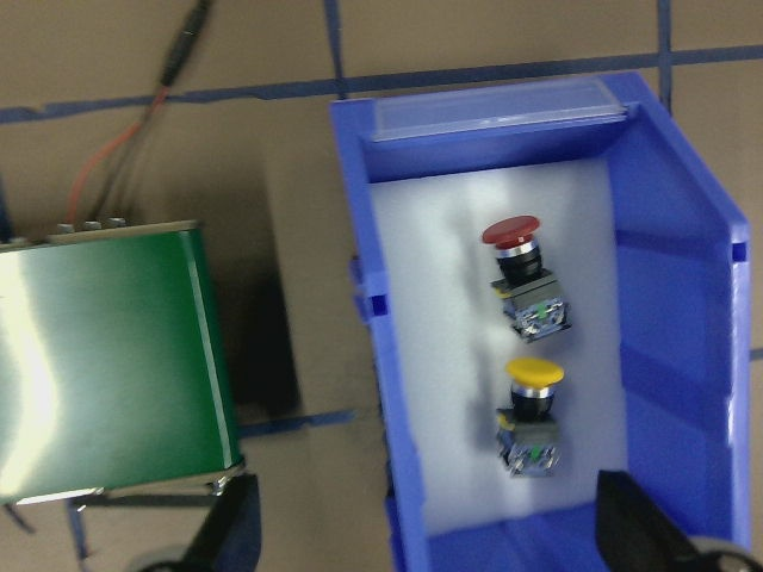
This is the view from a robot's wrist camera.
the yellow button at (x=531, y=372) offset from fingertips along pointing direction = 240 millimeters
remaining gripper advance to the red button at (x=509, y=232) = 229 millimeters
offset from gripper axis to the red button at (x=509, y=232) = 74 millimeters right; 69 millimeters up
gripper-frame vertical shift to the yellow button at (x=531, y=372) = 32 millimeters down
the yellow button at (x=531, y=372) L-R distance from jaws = 94 millimeters right
